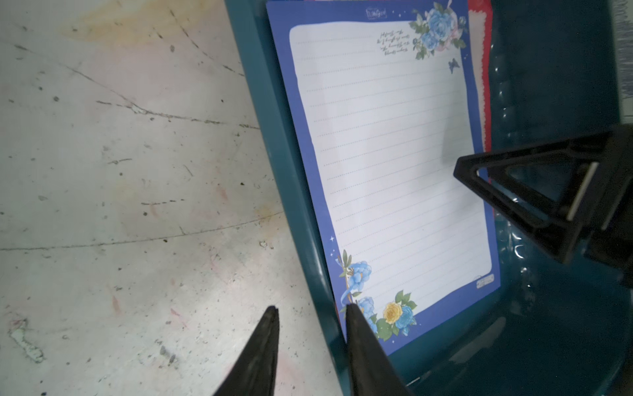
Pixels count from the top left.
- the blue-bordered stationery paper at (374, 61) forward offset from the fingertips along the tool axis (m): 0.120
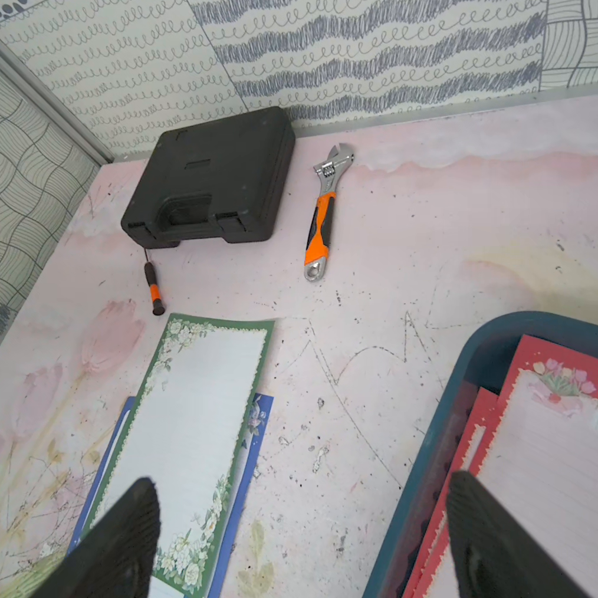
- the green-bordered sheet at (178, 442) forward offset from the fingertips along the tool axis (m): 0.247
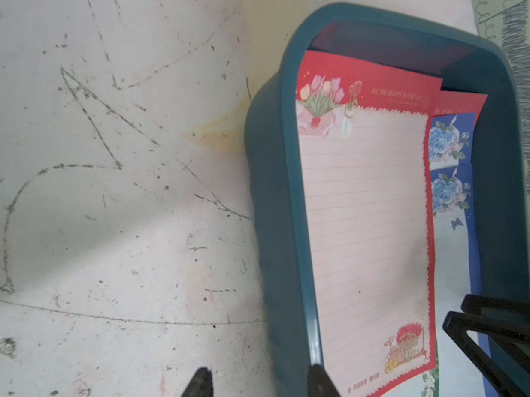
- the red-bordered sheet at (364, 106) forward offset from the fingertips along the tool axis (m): 0.162
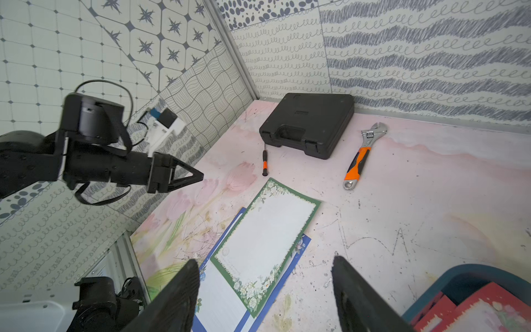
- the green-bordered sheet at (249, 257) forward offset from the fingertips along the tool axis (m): 0.222
